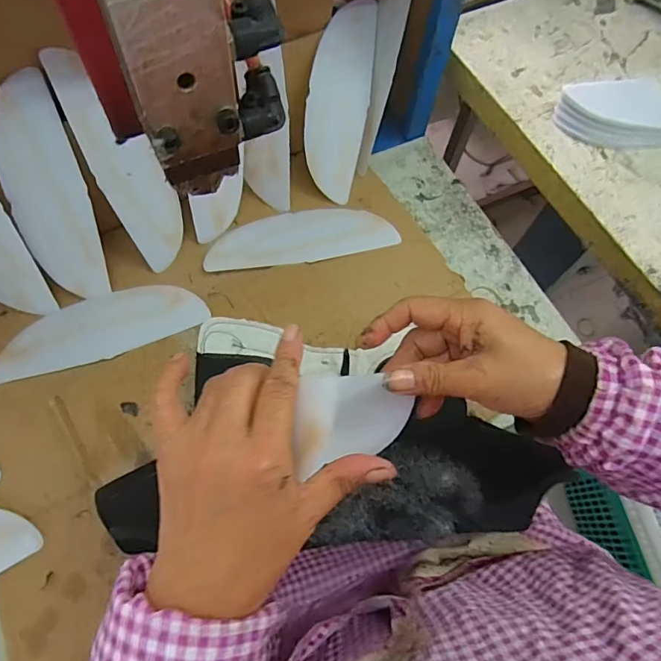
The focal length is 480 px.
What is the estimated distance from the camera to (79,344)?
18.68 inches

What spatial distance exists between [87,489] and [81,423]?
2.38 inches

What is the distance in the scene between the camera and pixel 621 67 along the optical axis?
0.60m

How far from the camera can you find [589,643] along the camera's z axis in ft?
0.85

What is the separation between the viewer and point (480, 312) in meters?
0.30

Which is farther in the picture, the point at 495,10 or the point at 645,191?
the point at 495,10

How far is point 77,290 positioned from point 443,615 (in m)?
0.45

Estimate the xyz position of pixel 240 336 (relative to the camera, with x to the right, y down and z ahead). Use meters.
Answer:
(-0.079, 0.005, 0.414)

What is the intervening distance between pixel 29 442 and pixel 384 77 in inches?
20.94

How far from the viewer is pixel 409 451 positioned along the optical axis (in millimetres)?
440

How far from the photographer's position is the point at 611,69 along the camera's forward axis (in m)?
0.60

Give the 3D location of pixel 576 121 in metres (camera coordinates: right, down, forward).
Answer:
(0.278, -0.236, 0.548)

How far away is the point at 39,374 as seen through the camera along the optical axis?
46.1 centimetres

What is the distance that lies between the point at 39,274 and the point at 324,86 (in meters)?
0.37

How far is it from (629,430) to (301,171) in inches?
16.94

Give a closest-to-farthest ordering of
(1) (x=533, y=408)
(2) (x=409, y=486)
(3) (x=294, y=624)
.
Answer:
1. (1) (x=533, y=408)
2. (2) (x=409, y=486)
3. (3) (x=294, y=624)

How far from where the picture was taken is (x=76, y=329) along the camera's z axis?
1.587 feet

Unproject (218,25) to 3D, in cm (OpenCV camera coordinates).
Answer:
(-3.6, -9.7, 14.9)

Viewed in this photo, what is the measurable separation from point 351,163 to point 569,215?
25.1cm

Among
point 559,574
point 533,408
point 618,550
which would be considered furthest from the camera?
point 618,550

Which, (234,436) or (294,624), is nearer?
(234,436)

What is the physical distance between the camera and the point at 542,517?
51.3 cm

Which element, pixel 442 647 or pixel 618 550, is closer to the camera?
pixel 442 647
